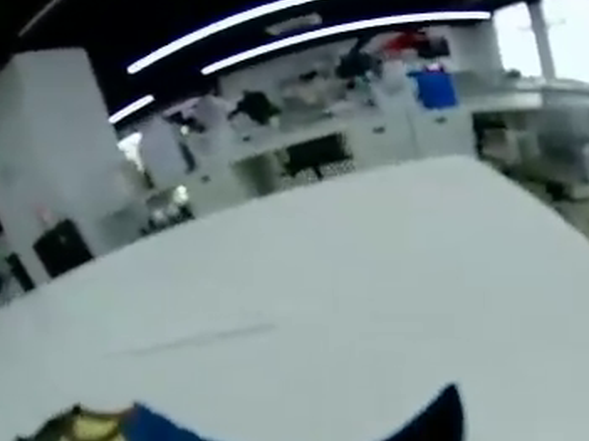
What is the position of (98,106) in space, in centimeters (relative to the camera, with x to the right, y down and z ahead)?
(-185.3, -122.9, 292.2)

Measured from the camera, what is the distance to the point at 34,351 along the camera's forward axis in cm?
62.6

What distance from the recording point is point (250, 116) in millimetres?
5250

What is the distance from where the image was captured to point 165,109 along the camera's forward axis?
221.57 inches

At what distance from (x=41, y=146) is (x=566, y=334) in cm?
305.8

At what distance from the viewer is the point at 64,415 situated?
35.9cm

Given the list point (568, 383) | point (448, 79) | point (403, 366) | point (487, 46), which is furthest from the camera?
point (487, 46)

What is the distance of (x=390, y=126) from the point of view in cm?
217.4

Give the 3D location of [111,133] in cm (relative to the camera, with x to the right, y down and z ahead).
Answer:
(-173.2, -94.9, 303.0)

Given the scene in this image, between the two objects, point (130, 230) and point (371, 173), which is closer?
point (371, 173)

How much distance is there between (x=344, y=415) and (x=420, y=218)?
1.301 feet

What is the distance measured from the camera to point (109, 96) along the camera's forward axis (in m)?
4.930

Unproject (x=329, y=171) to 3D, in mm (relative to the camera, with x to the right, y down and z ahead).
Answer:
(328, -472, 3343)

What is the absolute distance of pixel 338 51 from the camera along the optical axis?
19.720 feet

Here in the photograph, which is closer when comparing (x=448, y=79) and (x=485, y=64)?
(x=448, y=79)

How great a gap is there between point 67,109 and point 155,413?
3128 millimetres

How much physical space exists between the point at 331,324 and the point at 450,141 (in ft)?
6.862

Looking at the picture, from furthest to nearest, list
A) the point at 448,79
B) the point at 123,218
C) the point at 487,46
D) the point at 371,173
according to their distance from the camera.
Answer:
the point at 487,46
the point at 123,218
the point at 448,79
the point at 371,173

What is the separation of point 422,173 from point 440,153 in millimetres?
1524

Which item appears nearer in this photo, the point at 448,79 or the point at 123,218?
the point at 448,79

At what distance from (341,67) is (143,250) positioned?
5.498m

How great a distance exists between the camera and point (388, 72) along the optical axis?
2219 mm

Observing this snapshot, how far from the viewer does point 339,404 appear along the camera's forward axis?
0.886 ft
